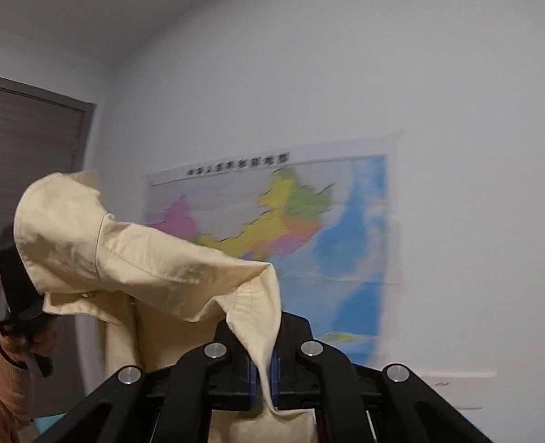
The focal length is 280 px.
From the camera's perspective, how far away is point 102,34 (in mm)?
1250

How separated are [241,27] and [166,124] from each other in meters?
0.504

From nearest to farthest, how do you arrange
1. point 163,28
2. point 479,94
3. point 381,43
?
point 479,94, point 381,43, point 163,28

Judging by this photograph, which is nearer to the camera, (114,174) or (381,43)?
(381,43)

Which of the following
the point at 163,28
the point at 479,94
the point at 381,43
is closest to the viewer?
the point at 479,94

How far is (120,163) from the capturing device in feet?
4.051

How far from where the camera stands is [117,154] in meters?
1.267

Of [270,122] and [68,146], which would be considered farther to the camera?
[68,146]

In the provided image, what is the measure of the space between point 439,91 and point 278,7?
667 mm

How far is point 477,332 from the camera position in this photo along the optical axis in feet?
1.424

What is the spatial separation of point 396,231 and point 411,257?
0.212 feet

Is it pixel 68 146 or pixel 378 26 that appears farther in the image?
pixel 68 146

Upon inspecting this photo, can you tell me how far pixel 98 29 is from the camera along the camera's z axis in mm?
1204

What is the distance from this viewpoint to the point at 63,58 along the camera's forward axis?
1273 millimetres

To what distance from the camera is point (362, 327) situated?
0.577 m

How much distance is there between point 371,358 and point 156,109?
124.6 centimetres

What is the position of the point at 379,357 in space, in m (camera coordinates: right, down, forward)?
(0.245, 0.305, 0.545)

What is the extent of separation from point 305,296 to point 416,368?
32.5 cm

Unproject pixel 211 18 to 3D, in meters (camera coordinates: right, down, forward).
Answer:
(-0.263, -0.934, 1.013)

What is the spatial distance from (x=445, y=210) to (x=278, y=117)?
50.9 centimetres

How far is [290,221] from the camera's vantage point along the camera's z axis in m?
0.712

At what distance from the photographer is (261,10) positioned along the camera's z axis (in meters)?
0.857

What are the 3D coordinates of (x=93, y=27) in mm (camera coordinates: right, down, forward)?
(-1112, -1251, 1176)
